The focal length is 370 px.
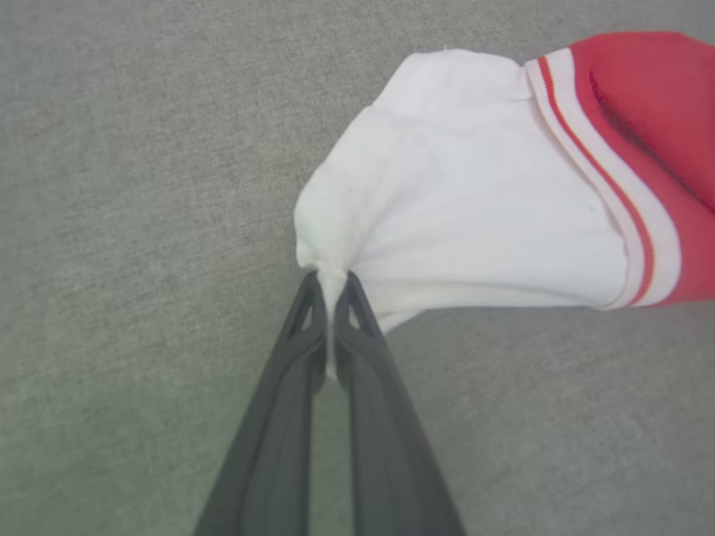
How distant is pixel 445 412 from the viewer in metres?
0.121

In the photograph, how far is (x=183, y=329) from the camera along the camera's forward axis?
119 mm

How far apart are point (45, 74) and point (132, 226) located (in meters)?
0.086

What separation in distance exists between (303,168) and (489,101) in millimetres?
76

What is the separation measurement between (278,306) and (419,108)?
3.49 inches

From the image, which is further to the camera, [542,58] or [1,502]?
[542,58]

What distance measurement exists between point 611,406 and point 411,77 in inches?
5.51

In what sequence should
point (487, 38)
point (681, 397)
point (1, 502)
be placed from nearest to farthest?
1. point (1, 502)
2. point (681, 397)
3. point (487, 38)

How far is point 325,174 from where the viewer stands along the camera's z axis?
0.389ft

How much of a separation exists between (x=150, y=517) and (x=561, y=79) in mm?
210

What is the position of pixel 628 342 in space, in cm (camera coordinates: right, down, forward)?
(9.8, 2.7, 13.3)

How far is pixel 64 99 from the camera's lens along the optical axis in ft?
0.453

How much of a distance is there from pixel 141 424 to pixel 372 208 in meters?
0.099

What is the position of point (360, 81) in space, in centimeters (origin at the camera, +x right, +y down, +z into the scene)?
(0.1, -7.8, 14.9)

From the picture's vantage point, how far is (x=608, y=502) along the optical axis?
122mm

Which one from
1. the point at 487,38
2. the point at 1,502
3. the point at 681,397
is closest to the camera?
the point at 1,502

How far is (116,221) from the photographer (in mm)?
126

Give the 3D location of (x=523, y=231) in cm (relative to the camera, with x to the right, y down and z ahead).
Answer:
(5.7, -1.2, 12.6)

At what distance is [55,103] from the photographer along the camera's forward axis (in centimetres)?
13.7

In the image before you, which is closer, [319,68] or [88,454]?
[88,454]

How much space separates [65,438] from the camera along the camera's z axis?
0.108 m

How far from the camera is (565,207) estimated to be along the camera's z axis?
0.130m
